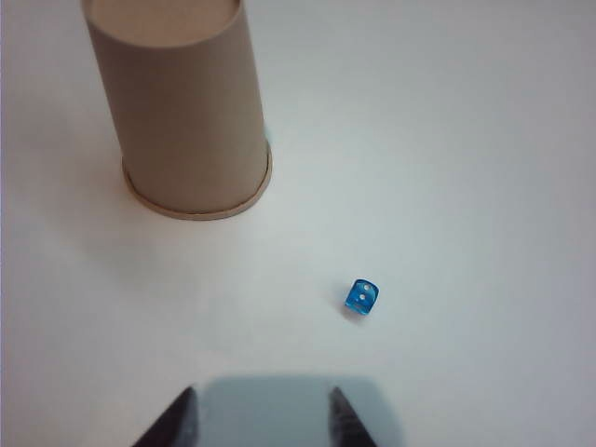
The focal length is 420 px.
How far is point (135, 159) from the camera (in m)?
0.18
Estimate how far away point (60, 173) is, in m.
0.21
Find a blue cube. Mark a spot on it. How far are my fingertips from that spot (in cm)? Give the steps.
Where the fingertips would meet: at (263, 387), depth ~ 9.6 cm
Blue cube: at (363, 295), depth ~ 18.6 cm
Ahead = object depth - fingertip depth = 18.6 - 9.6 = 9.0 cm
Right of the fingertips ~ 3.5 cm
Down from the fingertips ~ -0.5 cm
Total distance = sqrt(ahead**2 + right**2 + down**2) = sqrt(9.0**2 + 3.5**2 + (-0.5)**2) = 9.7 cm
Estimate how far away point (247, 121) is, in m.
0.17
